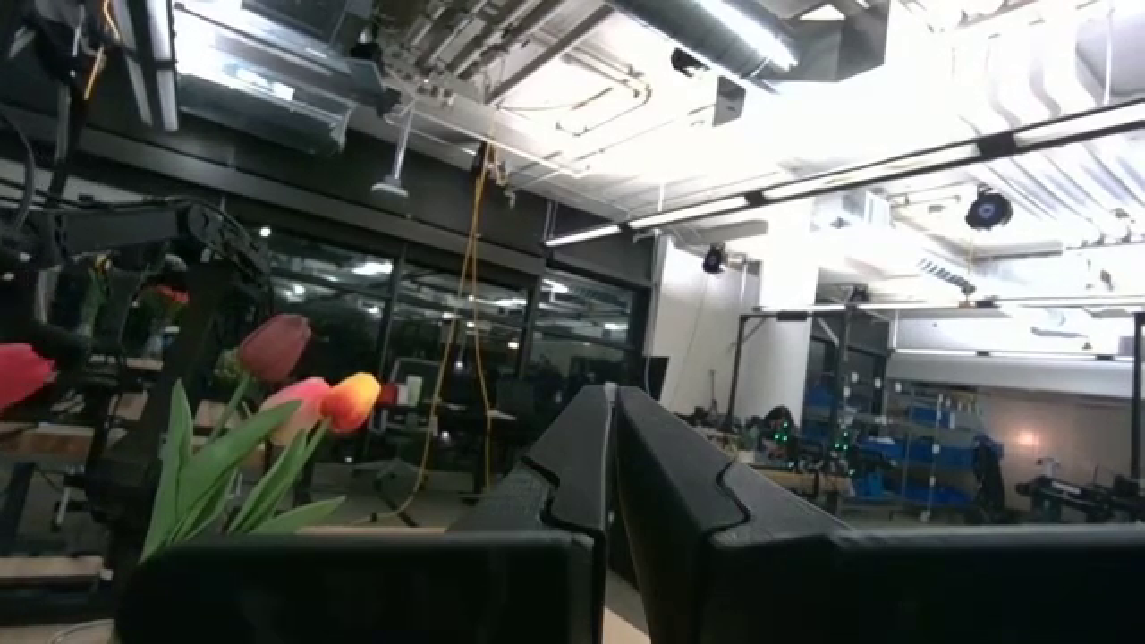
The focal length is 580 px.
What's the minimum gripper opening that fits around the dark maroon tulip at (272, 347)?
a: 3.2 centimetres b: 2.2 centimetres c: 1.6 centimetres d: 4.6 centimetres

a: 3.2 centimetres

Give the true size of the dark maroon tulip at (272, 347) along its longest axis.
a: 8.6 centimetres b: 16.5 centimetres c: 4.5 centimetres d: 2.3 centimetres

c: 4.5 centimetres

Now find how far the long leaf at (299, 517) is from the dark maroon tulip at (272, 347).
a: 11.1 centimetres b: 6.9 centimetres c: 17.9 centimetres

a: 11.1 centimetres

